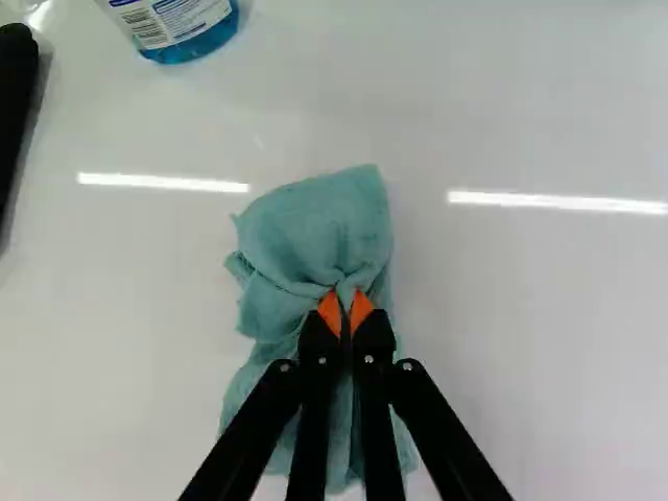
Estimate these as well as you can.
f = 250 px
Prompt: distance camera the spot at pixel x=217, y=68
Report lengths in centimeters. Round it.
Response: It's about 25 cm away.

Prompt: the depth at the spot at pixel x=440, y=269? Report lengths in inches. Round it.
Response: Approximately 8 in.

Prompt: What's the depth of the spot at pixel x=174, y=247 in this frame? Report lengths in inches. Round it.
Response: Depth: 9 in.

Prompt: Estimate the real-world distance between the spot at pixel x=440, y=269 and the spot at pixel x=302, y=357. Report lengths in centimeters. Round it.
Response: roughly 14 cm

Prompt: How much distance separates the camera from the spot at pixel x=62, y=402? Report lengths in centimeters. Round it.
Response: It's roughly 21 cm from the lens.

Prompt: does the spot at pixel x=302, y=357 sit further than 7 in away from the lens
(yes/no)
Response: No.

